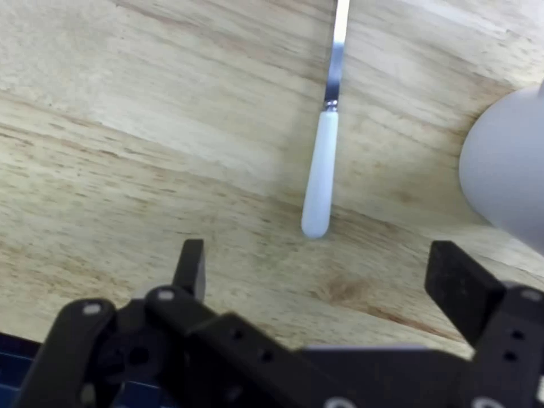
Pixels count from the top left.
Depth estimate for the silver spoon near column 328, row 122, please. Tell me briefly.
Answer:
It's roughly 194 millimetres from the lens.
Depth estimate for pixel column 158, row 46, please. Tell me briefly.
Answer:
It's roughly 179 millimetres from the lens.
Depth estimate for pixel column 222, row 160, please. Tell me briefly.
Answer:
It's roughly 197 millimetres from the lens.
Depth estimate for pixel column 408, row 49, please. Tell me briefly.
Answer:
It's roughly 194 millimetres from the lens.
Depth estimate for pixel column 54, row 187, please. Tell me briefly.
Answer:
It's roughly 190 millimetres from the lens.
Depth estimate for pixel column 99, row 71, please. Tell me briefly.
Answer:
It's roughly 179 millimetres from the lens.
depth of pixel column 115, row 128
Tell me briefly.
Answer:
Around 187 millimetres.
